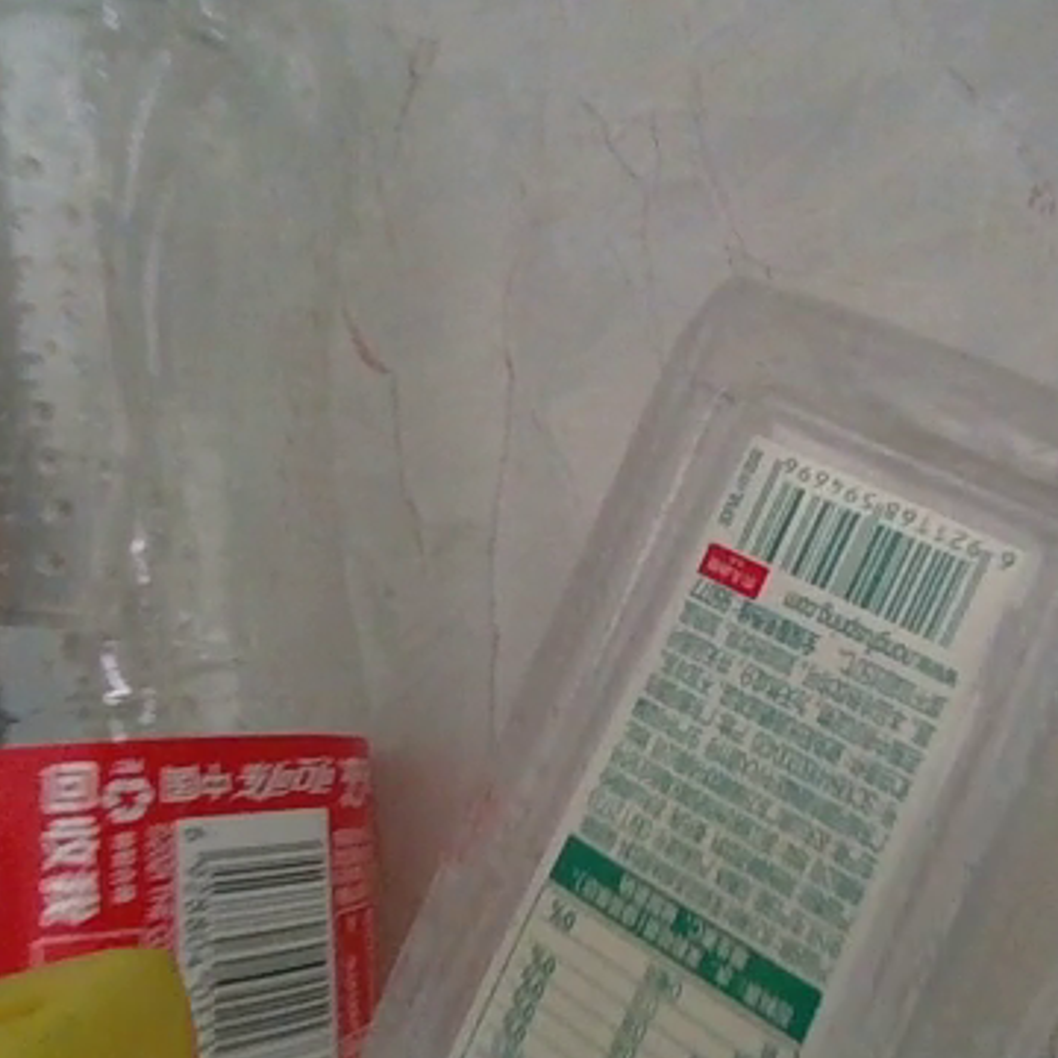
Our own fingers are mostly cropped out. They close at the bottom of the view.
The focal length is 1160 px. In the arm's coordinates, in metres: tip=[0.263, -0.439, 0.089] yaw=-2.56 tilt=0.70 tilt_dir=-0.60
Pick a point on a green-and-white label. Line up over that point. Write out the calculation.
Green-and-white label: pixel (759, 786)
Going straight down, the gripper lands at: (695, 1002)
Gap right in the picture ≈ 0.007 m
Gap up in the picture ≈ 0.018 m
Picture right, in the arm's axes = (cos(yaw), sin(yaw)) = (cos(-2.56), sin(-2.56)) = (-0.836, -0.549)
Picture up, in the arm's axes = (-sin(yaw), cos(yaw)) = (0.549, -0.836)
Move = gap right · picture right + gap up · picture up = 0.007 · (-0.836, -0.549) + 0.018 · (0.549, -0.836) = (0.004, -0.019) m
Target = tip + move = (0.263, -0.439) + (0.004, -0.019) = (0.267, -0.458) m
Length of the move = √(0.004² + (-0.019)²) = 0.019 m
Lined up before moving (within 0.02 m)? 0.019 < 0.02, so yes
